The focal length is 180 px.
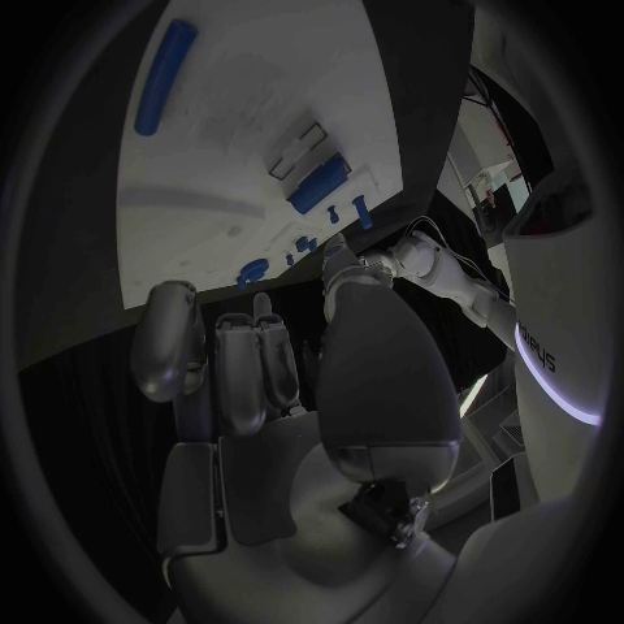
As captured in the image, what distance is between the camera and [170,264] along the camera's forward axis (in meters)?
0.18

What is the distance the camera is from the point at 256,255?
1.033ft

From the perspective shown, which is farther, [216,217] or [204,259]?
[204,259]

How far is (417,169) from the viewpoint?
0.24 meters

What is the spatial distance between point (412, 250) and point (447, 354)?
1120 mm

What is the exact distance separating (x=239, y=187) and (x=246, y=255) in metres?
0.15

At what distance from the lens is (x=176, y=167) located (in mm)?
94

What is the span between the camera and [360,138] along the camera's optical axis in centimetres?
14.9

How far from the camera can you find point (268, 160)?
134 millimetres

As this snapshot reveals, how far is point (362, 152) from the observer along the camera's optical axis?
171mm

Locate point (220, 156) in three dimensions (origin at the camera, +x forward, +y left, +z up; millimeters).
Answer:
(110, 70, 100)

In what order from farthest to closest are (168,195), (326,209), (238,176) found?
(326,209), (238,176), (168,195)

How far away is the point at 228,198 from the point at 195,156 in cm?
5.9

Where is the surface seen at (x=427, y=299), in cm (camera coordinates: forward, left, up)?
(111.9, -88.5, 6.9)

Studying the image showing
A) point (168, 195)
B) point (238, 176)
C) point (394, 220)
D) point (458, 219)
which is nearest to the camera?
point (168, 195)

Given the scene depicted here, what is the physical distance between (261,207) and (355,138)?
126 mm

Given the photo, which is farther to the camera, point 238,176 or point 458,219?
point 458,219

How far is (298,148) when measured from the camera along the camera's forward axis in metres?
0.12

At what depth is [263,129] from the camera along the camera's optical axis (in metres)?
0.11

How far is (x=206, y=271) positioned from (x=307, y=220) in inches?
7.00

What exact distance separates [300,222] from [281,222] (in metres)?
0.04

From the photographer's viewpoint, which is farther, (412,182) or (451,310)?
(451,310)

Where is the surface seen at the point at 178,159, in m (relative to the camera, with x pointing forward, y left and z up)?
(0.090, 0.095, 0.090)
